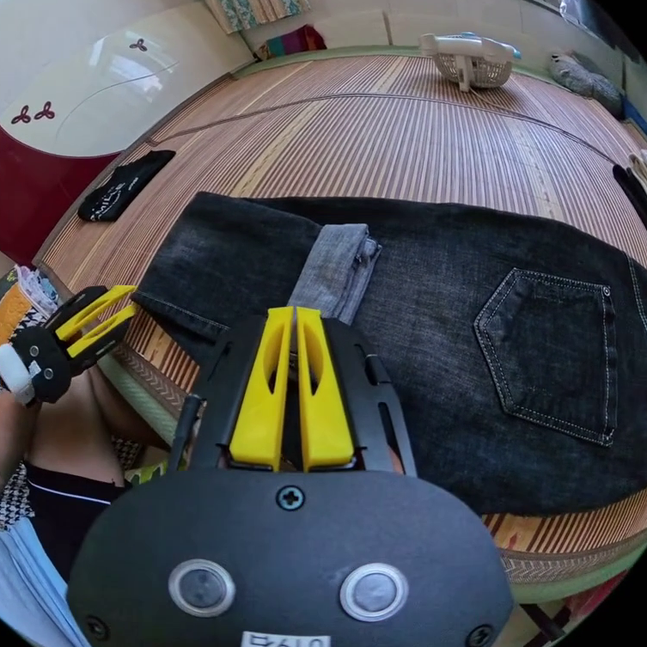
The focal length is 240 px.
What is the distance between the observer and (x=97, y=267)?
55.0cm

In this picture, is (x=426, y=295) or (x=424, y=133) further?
(x=424, y=133)

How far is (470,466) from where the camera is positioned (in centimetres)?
19.4

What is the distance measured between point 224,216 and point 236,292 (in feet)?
0.52

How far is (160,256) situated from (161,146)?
1.11 meters

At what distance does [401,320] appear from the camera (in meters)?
0.29

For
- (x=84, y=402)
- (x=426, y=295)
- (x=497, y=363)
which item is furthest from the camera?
(x=84, y=402)

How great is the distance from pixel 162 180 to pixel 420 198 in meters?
0.86

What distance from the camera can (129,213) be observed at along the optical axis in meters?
0.63

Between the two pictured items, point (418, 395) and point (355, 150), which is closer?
point (418, 395)

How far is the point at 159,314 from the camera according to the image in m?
0.36

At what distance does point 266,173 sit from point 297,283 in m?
0.36

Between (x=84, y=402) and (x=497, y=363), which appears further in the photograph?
(x=84, y=402)

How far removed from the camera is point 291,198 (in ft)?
1.28

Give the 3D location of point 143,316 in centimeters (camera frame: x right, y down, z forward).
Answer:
(-38.2, -1.2, 42.4)

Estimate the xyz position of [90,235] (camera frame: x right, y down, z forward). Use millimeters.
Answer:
(-975, -369, 672)

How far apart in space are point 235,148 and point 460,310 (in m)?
0.74

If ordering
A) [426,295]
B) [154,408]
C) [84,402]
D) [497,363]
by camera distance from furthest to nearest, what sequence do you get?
[84,402] → [154,408] → [426,295] → [497,363]

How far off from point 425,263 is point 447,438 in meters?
0.21

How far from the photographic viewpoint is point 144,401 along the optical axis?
380 millimetres

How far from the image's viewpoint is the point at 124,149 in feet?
2.93

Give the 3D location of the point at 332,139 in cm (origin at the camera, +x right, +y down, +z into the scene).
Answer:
(3.3, -44.2, 48.7)

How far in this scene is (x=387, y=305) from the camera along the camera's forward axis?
0.30 meters
